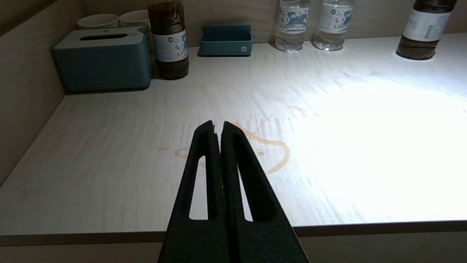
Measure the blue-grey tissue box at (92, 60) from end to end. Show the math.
Physical span ≈ 16.7 cm
Edge pixels: (56, 63), (149, 56)
Span in the image = √((149 - 56)² + (63 - 56)²) = 93 px
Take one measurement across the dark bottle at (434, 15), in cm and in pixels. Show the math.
Physical span ≈ 6.5 cm
Edge pixels: (413, 7), (447, 21)
Span in the image = √((447 - 413)² + (21 - 7)²) = 37 px
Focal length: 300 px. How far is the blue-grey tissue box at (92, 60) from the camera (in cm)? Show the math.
Distance from the camera = focal length · physical span / span in the image = 300 · 16.7 / 93 = 53.9 cm
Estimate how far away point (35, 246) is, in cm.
33.2
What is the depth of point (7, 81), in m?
0.402
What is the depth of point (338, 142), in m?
0.411
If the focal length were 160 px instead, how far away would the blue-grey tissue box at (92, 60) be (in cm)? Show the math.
Distance from the camera = focal length · physical span / span in the image = 160 · 16.7 / 93 = 28.7 cm
